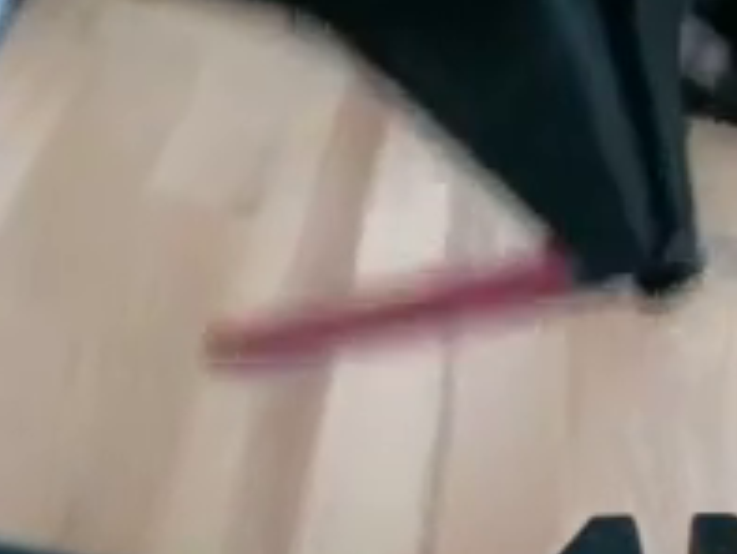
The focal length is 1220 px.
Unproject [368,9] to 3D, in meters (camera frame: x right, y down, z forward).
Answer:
(0.001, -0.042, 0.196)

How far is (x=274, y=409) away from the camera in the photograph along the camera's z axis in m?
0.45

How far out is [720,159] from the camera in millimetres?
634

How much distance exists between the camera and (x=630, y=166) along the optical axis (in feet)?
0.59

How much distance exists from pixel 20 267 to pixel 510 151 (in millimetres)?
331

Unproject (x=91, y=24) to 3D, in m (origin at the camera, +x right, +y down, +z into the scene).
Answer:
(-0.130, -0.121, 0.615)

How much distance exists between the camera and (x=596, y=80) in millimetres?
179

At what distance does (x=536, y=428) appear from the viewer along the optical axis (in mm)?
459

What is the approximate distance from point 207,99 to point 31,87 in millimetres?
76

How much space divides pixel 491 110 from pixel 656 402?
1.054 feet

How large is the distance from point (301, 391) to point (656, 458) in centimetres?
13.8

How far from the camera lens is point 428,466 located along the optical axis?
43.7 cm

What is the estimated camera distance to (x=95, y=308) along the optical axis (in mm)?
468

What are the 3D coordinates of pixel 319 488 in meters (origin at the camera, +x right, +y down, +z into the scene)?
(-0.015, 0.073, 0.421)

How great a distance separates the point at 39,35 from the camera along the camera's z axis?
60.0cm

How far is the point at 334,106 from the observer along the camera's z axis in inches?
23.73

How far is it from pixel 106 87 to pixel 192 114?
4.1 centimetres

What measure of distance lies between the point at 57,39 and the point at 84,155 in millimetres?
91
